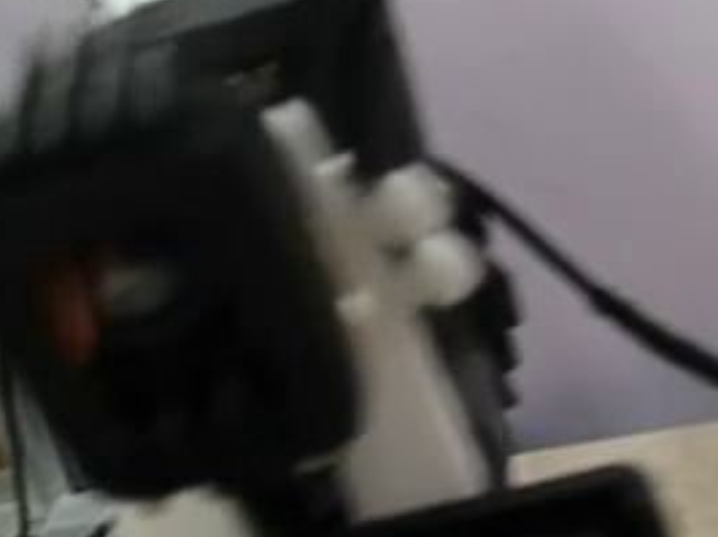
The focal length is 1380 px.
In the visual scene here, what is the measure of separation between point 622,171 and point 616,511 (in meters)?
0.588

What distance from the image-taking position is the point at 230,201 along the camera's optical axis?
133 mm

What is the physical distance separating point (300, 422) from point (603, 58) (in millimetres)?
606

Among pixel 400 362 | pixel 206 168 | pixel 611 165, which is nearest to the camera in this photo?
pixel 206 168

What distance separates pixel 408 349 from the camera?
181mm

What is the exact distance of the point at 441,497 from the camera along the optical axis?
0.193m

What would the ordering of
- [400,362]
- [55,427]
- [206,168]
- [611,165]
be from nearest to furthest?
[206,168] < [55,427] < [400,362] < [611,165]

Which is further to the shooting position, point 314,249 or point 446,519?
point 446,519

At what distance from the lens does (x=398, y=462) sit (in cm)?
19.0

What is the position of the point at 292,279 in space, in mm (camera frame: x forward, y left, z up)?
(140, 7, -1)

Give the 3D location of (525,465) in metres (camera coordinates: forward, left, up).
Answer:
(0.778, -0.094, -0.113)

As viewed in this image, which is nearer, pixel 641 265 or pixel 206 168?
pixel 206 168

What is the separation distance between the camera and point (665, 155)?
746 mm

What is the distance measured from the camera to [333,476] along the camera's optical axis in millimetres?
190

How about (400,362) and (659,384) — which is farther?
(659,384)

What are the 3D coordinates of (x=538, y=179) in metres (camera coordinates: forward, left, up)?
(0.763, -0.100, 0.050)

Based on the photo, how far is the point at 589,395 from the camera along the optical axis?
2.662 ft

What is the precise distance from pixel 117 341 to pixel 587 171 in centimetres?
63.4

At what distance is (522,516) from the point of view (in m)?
0.185

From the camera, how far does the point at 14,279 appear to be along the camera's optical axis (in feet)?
0.448

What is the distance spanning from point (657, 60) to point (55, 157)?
630 mm

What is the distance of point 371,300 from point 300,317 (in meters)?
0.032
